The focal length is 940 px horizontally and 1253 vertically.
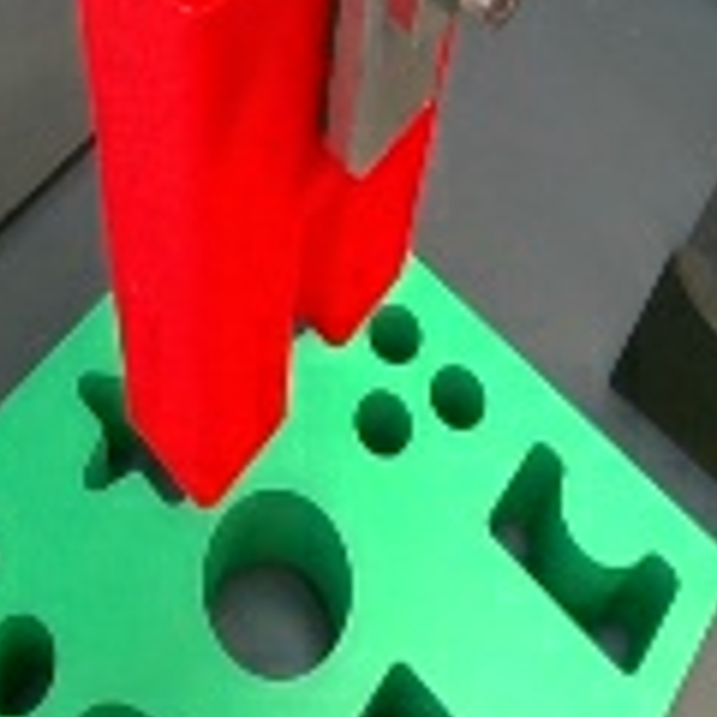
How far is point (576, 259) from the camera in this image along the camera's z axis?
474mm

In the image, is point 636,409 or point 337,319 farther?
point 636,409

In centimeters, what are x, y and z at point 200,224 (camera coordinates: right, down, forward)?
(-2.3, -1.4, 13.1)

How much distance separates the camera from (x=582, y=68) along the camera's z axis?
52.8 centimetres

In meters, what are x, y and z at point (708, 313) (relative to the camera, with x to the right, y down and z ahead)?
(0.137, -0.015, 0.391)

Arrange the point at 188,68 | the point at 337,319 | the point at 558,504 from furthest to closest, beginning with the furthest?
1. the point at 558,504
2. the point at 337,319
3. the point at 188,68

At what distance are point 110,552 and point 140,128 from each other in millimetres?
226

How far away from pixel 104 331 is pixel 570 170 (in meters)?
0.26

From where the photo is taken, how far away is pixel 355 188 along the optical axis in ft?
0.57

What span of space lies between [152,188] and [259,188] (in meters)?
0.02

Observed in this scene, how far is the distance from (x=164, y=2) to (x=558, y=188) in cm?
40.3

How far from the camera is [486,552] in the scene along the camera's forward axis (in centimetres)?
35.3

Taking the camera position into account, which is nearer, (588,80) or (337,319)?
(337,319)

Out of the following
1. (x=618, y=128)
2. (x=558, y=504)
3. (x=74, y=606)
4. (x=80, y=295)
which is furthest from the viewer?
(x=618, y=128)

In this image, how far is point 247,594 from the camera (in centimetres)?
38.4

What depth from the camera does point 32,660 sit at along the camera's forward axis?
1.115 feet

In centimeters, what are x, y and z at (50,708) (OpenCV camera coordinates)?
(-10.2, 8.6, 30.8)

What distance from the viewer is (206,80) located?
11.4cm

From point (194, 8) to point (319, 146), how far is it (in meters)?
0.04

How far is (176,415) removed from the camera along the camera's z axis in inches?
6.67

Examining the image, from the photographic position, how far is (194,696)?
0.32m

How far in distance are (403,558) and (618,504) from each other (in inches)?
3.29

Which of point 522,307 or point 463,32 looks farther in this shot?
point 463,32
